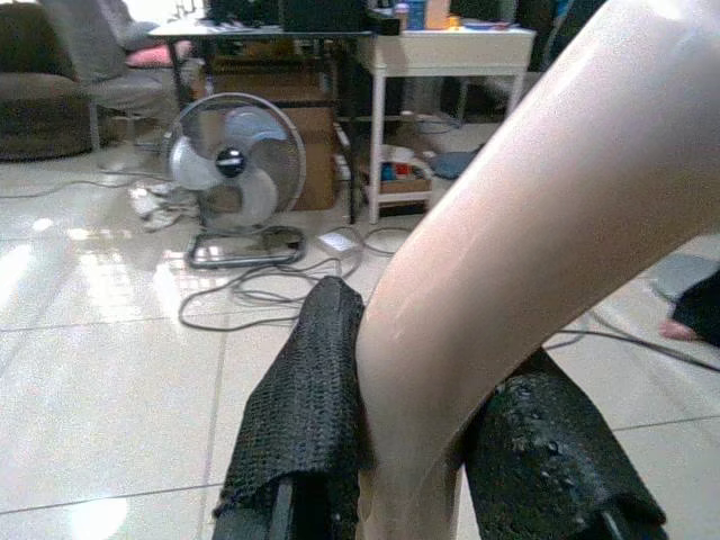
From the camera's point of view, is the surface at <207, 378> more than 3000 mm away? no
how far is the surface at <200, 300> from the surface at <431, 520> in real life 130 cm
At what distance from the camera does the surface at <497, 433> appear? 6 cm
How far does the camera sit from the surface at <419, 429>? 6 cm
